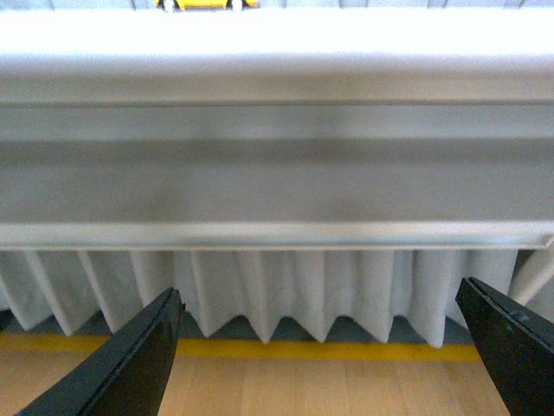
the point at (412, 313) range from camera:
78 cm.
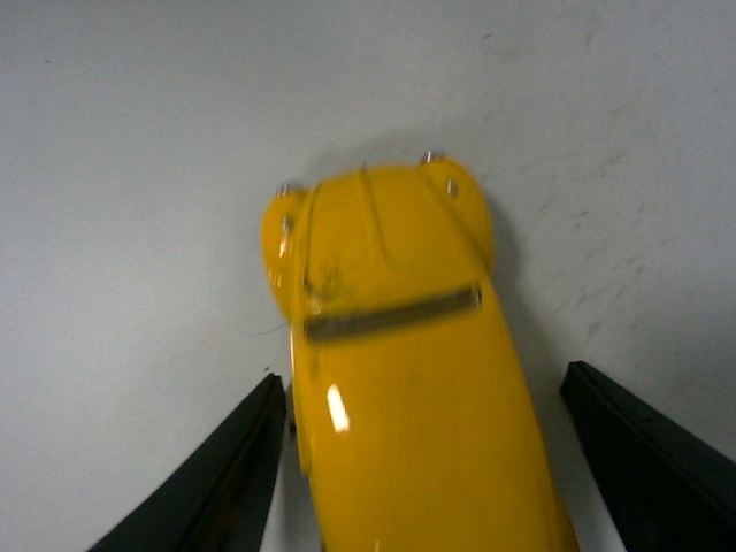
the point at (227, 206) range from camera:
12 cm.
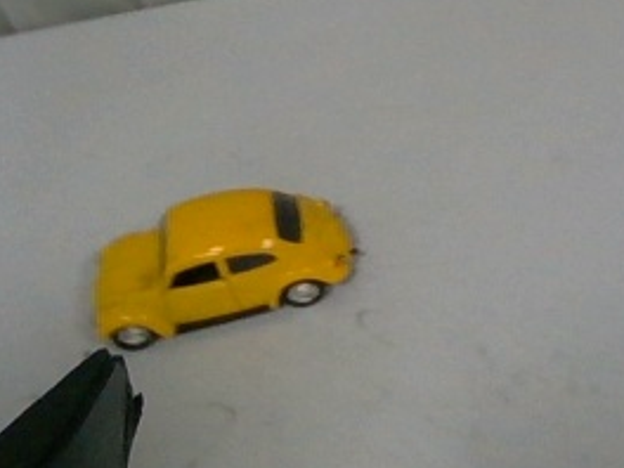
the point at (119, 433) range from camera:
10 cm.
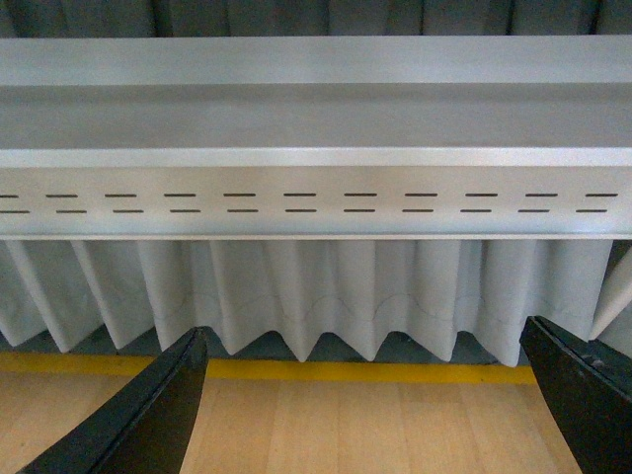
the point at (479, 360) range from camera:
73 cm.
